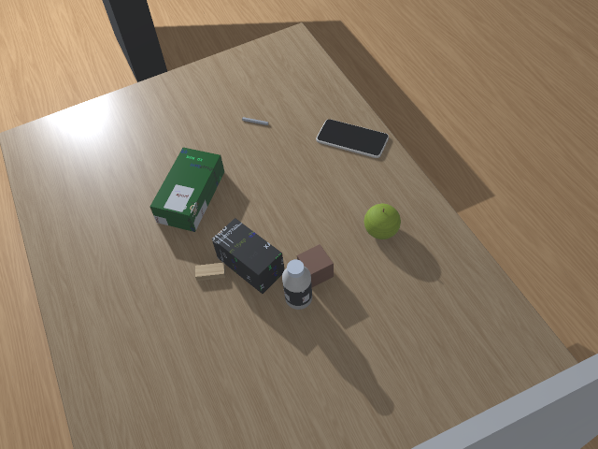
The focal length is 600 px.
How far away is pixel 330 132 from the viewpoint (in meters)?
1.38

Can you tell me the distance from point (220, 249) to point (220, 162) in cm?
23.4

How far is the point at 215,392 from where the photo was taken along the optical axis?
1.05 m

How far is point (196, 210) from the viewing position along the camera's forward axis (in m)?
1.23

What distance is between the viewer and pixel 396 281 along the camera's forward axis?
45.69 inches

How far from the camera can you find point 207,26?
280.9cm

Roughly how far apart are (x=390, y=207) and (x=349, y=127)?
282 millimetres

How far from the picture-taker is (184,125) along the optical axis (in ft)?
4.69

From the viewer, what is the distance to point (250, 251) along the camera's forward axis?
1.13m

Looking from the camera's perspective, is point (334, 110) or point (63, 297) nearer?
point (63, 297)

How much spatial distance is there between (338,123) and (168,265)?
512mm

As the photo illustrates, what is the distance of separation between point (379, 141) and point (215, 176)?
37.7 centimetres

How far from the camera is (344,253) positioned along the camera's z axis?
120.2 centimetres

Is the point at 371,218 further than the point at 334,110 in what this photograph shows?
No

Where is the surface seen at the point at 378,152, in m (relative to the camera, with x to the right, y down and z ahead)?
(0.177, -0.158, 1.337)

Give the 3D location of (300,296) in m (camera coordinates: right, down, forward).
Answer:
(0.002, 0.132, 1.095)

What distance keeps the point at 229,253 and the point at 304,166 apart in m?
0.31

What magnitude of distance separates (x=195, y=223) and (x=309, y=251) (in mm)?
259

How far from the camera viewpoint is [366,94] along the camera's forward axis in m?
2.49

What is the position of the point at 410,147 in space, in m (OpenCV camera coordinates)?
(0.425, -0.294, 2.311)
